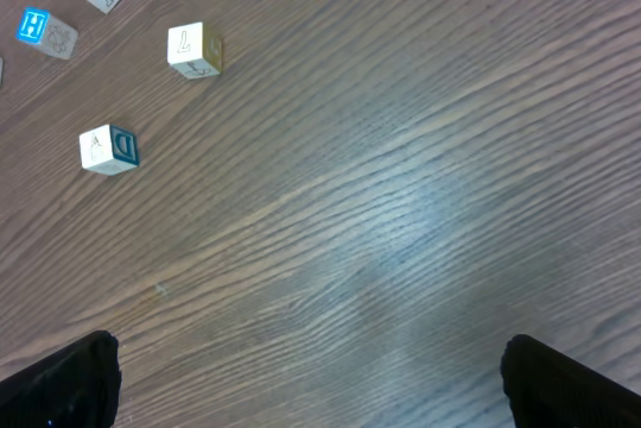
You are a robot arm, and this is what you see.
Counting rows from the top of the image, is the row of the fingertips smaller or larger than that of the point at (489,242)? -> larger
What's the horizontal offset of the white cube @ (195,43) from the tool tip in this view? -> left 9.6 cm
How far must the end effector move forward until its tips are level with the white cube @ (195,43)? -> 24.5 cm
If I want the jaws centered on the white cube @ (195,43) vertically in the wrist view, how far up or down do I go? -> up 6.7 cm
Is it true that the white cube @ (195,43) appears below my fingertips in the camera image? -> no
